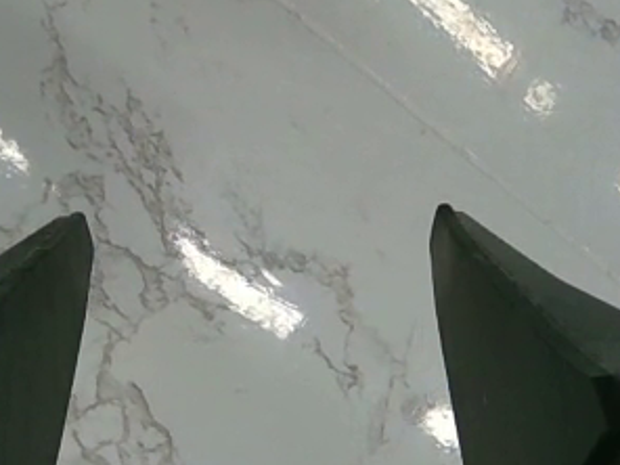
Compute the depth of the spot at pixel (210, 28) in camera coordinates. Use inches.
9.1 in

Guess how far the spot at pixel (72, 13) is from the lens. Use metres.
0.220 m

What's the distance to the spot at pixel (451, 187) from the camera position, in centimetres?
27.2 cm

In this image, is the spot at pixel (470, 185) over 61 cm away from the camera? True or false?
false

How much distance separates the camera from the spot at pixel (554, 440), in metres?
0.094 m

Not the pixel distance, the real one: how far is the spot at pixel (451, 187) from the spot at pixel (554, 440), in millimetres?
184 mm

